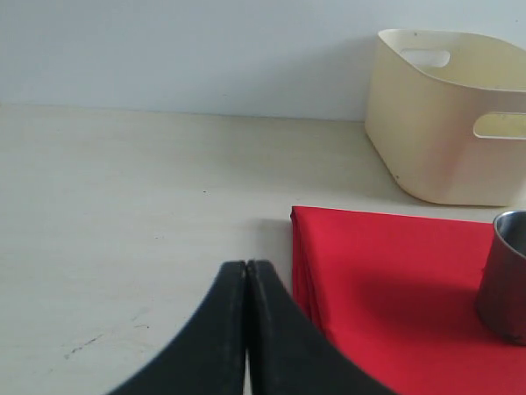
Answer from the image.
the cup at (504, 276) lateral offset - Right by 7.0 inches.
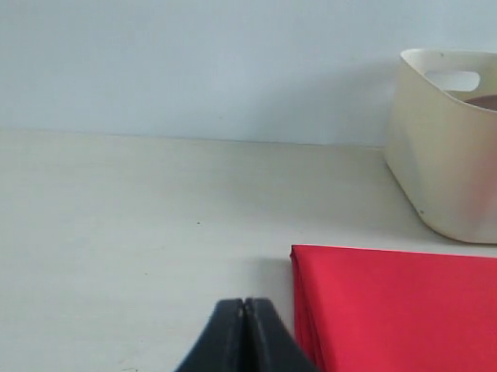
the cream bin at (472, 162) lateral offset - Right by 8.3 inches.
